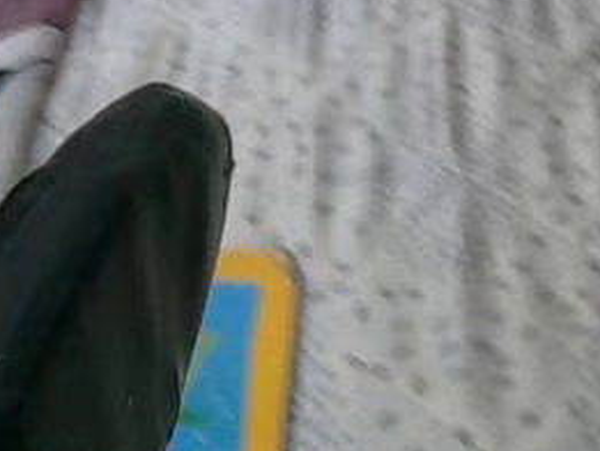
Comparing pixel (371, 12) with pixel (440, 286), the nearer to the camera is pixel (440, 286).
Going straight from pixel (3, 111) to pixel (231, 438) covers 7.5 inches.
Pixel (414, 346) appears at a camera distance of 14.1 inches.
